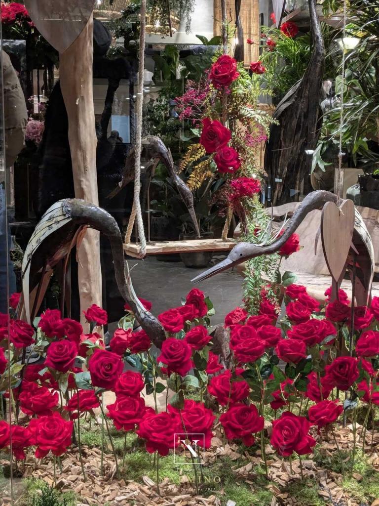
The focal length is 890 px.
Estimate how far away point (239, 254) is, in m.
3.087
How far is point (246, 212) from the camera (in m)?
3.545
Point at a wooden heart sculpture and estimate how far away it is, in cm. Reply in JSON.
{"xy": [337, 234], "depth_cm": 310.7}
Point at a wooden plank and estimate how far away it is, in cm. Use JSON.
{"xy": [181, 247], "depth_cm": 343.4}
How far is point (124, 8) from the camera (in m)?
3.218
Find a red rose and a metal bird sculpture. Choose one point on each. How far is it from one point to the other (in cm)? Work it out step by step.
Red rose: at (312, 331), depth ≈ 298.1 cm
Metal bird sculpture: at (275, 245), depth ≈ 319.8 cm
Difference in the image plane ≈ 31.0 cm
Depth difference = 319.8 − 298.1 = 21.7 cm
Distance = √(difference in the image plane² + depth difference²) = √(31.0² + 21.7²) = 37.8 cm
